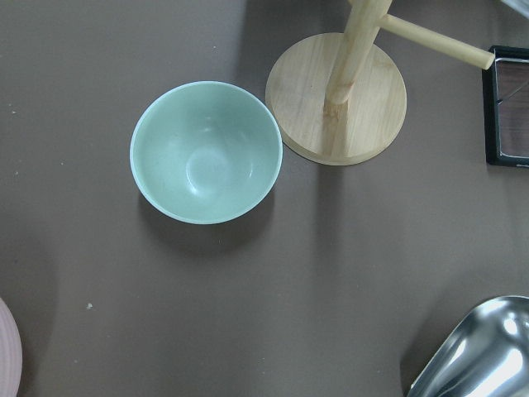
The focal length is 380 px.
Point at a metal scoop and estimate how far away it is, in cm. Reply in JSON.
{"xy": [479, 351], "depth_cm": 33.2}
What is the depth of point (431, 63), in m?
0.426
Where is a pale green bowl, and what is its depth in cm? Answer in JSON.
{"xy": [206, 153], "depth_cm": 38.3}
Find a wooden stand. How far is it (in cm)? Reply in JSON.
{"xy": [340, 103], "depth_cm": 39.8}
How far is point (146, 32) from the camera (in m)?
0.429
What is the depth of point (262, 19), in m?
0.435
